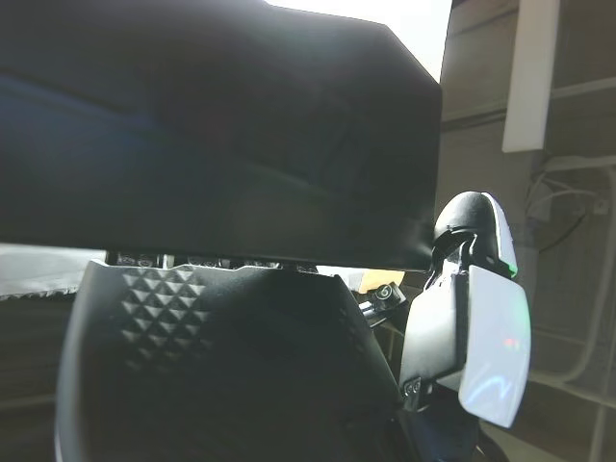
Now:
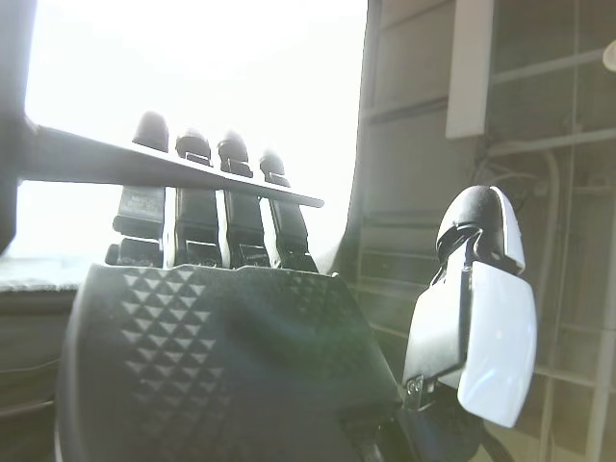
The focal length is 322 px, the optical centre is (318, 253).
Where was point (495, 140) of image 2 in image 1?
[553, 155]
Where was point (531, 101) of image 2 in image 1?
[595, 116]
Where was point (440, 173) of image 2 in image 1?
[492, 187]
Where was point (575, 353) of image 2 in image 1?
out of view
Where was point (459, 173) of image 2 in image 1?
[513, 187]
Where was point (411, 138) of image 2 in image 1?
[463, 150]
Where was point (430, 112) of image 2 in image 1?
[488, 123]
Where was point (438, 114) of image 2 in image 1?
[496, 125]
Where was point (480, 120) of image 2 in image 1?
[539, 134]
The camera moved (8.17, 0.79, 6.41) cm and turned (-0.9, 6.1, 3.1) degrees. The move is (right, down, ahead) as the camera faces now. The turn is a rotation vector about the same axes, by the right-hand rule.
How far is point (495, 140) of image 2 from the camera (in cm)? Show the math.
In image 1: (553, 155)
Lens distortion: small
With the camera's turn undone = (553, 155) rotated by (0.9, -6.1, -3.1) degrees = (500, 145)
Shift in x = 500 - 495 = 5 px, too small to triangulate
Estimated depth ≈ 200.7 cm
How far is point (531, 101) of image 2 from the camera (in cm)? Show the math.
In image 1: (595, 116)
Lens distortion: too large to triangulate
Estimated depth ≈ 187.7 cm
